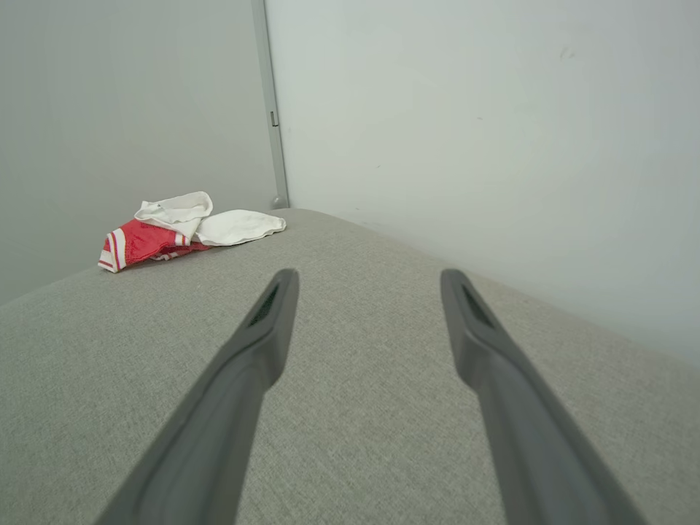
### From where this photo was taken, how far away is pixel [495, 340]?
It's about 7.8 cm away.

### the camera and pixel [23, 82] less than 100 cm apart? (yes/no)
Yes

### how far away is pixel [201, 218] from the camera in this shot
About 54.0 cm.

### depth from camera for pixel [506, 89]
Depth: 50.3 cm.

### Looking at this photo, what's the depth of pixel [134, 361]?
Close to 32.0 cm.

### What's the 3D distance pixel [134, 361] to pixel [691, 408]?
Best guess: 47.0 cm.

